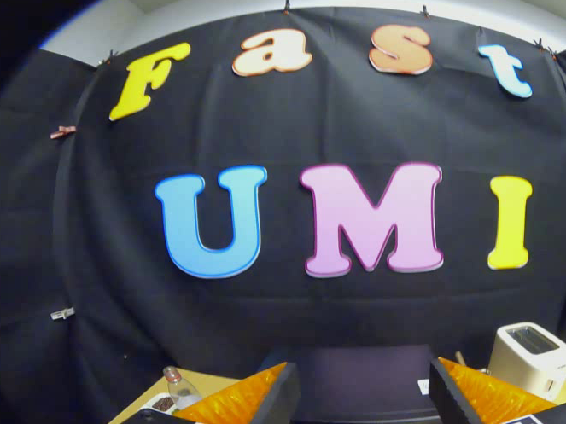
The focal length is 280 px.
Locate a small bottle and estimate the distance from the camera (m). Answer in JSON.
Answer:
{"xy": [177, 386], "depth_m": 0.383}

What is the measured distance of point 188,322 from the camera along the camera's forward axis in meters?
0.740

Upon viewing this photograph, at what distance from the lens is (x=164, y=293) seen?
0.758 m

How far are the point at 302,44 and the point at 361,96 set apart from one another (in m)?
0.316

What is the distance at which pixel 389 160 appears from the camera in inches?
25.52

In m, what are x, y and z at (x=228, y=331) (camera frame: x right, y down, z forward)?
(-0.178, 0.376, 0.711)

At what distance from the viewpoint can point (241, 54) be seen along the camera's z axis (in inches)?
30.39

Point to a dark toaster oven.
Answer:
[360, 412]

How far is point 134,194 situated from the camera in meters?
0.795

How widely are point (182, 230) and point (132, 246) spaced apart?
0.217m

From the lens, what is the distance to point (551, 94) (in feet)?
1.756

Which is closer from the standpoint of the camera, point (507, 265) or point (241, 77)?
point (507, 265)

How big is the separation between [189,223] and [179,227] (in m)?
0.035

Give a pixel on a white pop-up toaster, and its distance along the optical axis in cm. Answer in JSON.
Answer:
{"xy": [531, 358], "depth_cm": 27.0}

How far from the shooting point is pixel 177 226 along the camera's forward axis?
753 millimetres

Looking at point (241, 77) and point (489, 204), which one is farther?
point (241, 77)

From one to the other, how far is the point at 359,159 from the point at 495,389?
653 millimetres

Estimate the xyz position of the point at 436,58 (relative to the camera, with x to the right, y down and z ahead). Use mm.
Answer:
(421, -590, 640)

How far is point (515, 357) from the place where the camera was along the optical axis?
12.42 inches

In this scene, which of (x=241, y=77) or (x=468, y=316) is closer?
(x=468, y=316)
